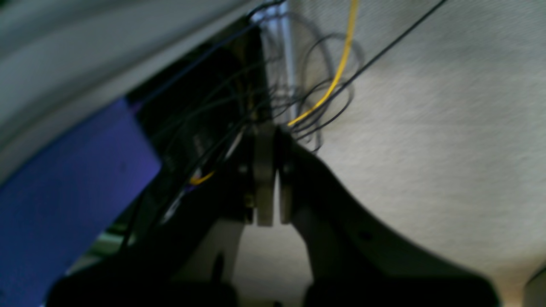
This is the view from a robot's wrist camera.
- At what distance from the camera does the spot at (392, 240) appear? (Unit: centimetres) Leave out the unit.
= 5.6
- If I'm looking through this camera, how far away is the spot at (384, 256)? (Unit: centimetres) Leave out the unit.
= 5.1
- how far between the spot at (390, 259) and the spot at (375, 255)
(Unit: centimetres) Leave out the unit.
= 0.3
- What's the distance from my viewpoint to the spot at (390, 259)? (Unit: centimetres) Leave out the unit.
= 5.0
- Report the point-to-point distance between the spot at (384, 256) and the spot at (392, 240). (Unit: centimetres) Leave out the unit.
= 0.7
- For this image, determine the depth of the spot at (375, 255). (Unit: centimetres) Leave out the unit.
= 5.1
